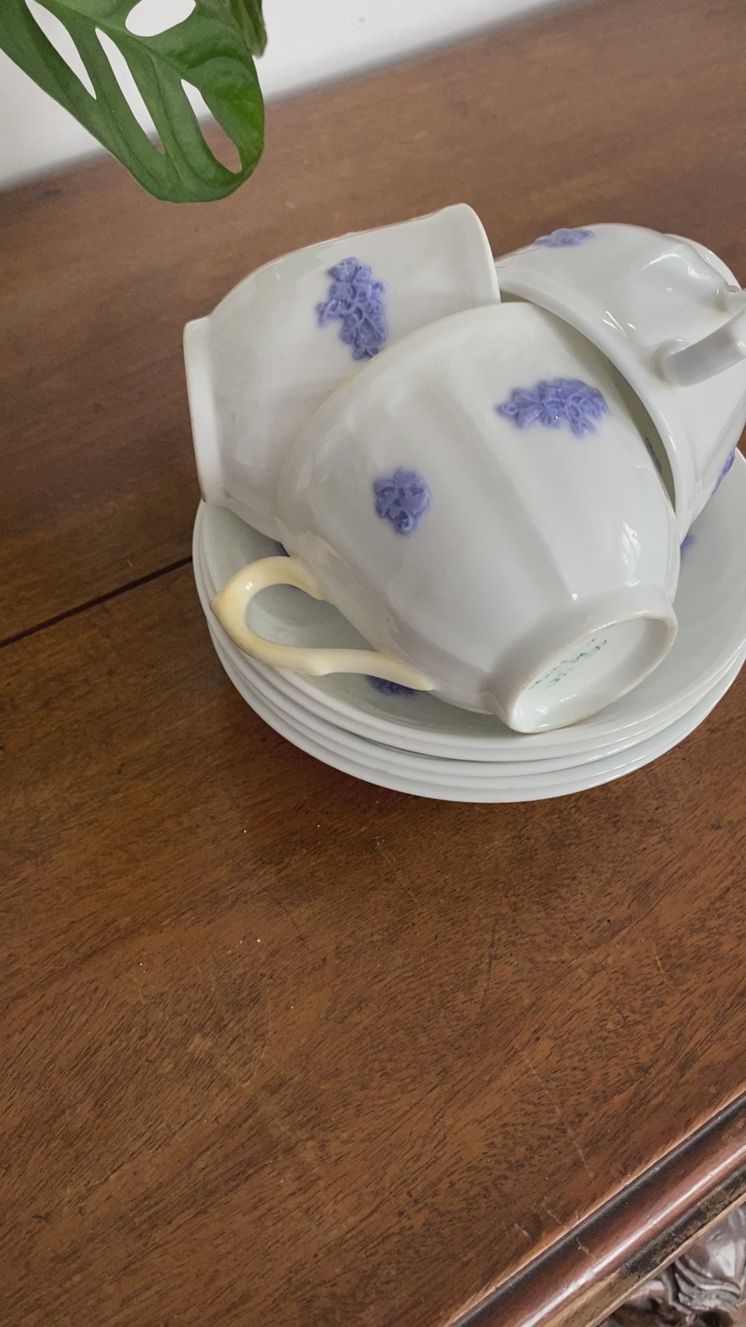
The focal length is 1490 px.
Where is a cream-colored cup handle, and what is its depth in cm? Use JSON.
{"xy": [292, 653], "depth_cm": 32.0}
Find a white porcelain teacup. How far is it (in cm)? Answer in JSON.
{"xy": [479, 524], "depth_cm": 29.8}
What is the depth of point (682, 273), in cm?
32.2
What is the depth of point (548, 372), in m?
0.307
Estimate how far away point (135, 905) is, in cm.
34.5
